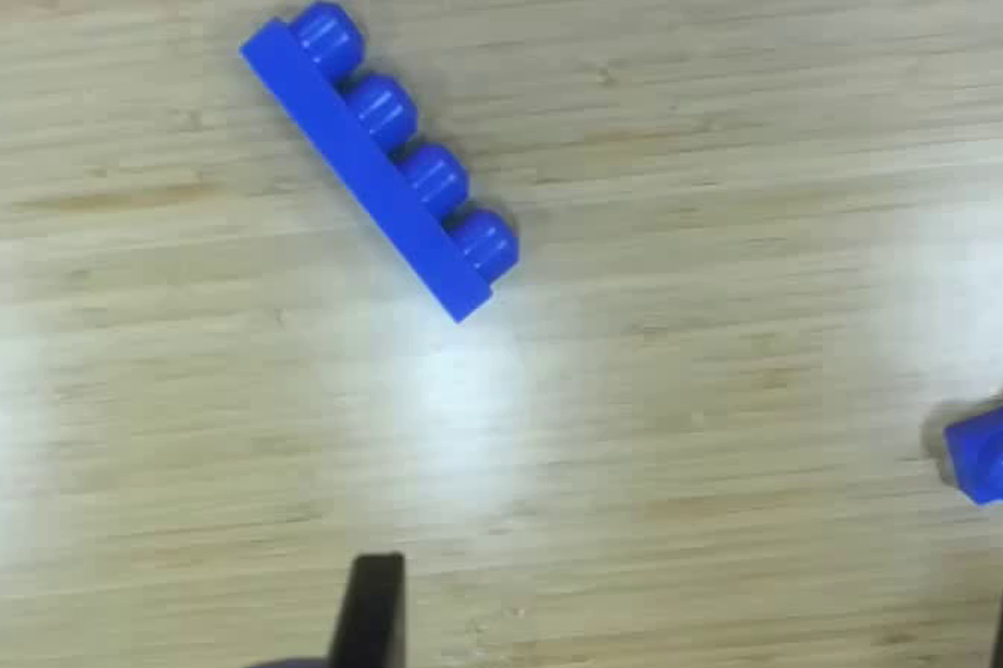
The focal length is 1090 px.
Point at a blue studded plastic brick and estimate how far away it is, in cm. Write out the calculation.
Location: (356, 115)
Opposite edges: (285, 23), (490, 290)
Apparent size = √((490 − 285)² + (290 − 23)²) = 337 px
True size ≈ 12.1 cm
Distance from the camera = focal length × true size ÷ apparent size = 1090 × 12.1 ÷ 337 = 39.1 cm
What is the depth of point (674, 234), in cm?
44.7
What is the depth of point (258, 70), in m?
0.395
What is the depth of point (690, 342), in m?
0.462
